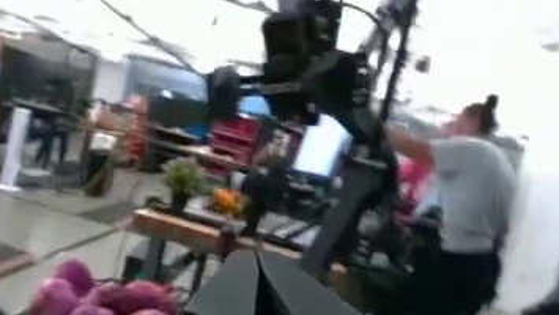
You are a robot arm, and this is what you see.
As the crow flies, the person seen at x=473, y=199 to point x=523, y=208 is 3.18 m.
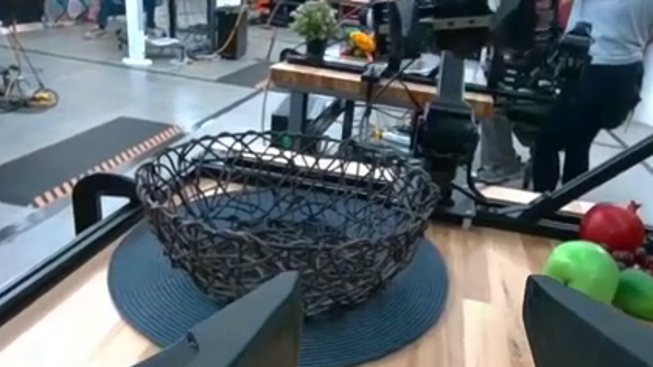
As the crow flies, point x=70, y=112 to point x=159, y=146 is 0.90 m.
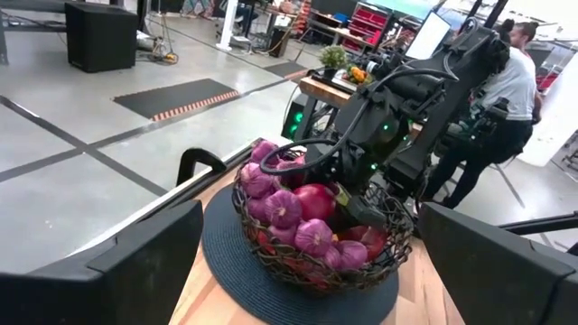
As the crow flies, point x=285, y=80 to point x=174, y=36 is 2.00 m.
